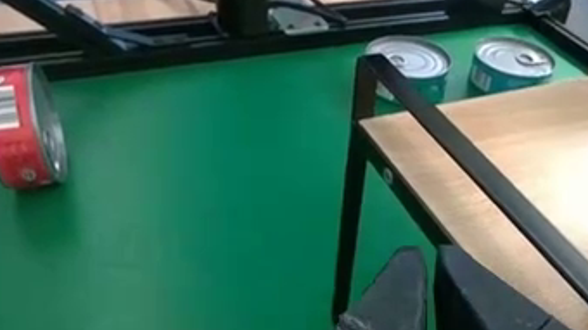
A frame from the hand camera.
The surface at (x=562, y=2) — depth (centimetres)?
69 cm.
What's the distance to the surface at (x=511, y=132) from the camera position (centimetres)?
25 cm.
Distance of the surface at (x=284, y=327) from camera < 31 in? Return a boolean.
True
